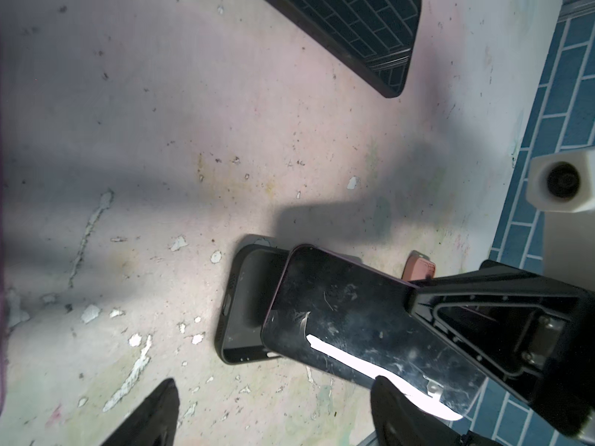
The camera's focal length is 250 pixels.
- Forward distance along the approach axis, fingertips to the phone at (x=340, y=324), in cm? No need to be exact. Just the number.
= 5
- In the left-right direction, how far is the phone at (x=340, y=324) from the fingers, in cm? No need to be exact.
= right 4
